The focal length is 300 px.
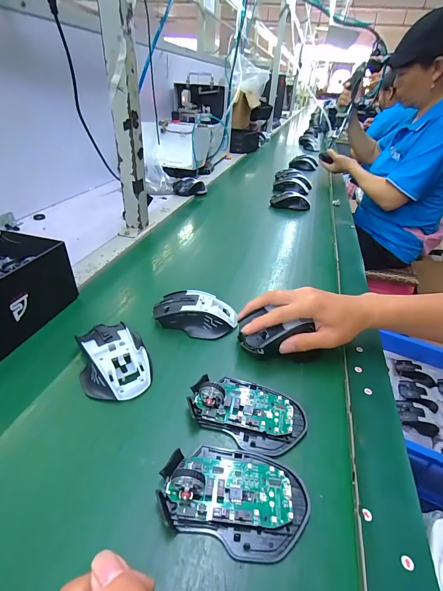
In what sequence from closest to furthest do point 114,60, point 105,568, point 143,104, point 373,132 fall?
point 105,568, point 114,60, point 143,104, point 373,132

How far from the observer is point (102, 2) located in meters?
0.463

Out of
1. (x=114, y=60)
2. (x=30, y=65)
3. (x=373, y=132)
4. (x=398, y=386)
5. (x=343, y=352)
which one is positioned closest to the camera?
(x=343, y=352)

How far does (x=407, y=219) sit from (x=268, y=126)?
161.6 centimetres

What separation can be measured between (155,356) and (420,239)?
41.55 inches

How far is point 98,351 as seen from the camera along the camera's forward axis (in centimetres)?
32.7

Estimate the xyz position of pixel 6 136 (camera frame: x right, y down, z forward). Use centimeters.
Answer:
(-48.7, -36.1, 68.4)

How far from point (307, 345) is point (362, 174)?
897 millimetres

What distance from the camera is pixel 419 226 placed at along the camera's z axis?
1.024 metres

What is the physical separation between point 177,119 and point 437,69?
0.819m

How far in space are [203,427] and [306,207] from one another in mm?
725

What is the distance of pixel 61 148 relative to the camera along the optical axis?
0.753m

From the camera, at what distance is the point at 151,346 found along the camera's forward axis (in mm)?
380

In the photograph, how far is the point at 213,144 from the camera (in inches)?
45.31

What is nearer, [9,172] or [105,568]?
[105,568]

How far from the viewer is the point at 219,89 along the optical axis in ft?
3.955

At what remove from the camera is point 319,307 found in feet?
1.149

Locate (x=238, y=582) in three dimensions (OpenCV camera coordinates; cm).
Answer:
(1.2, 19.6, 20.7)

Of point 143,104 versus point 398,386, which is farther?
point 143,104

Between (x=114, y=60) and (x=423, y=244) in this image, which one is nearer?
(x=114, y=60)

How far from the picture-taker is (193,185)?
881mm

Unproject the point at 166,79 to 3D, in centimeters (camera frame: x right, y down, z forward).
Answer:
(-21.8, -84.7, 118.6)

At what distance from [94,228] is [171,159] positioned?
55.5 centimetres
